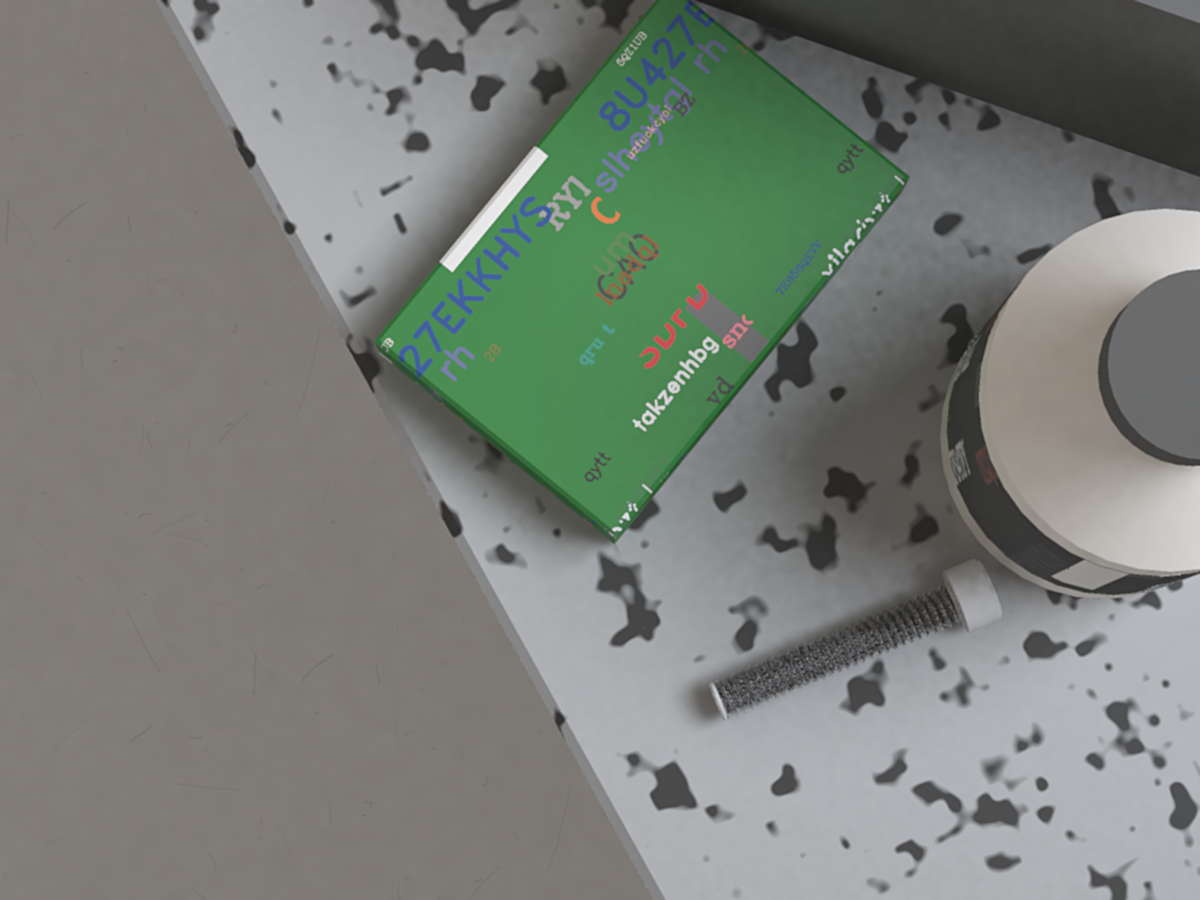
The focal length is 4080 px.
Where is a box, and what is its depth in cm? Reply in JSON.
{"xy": [641, 264], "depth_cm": 74.7}
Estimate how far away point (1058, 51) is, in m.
0.71
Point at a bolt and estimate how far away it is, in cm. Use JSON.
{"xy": [912, 619], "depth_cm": 75.4}
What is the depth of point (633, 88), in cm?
74.9
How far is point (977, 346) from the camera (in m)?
0.72
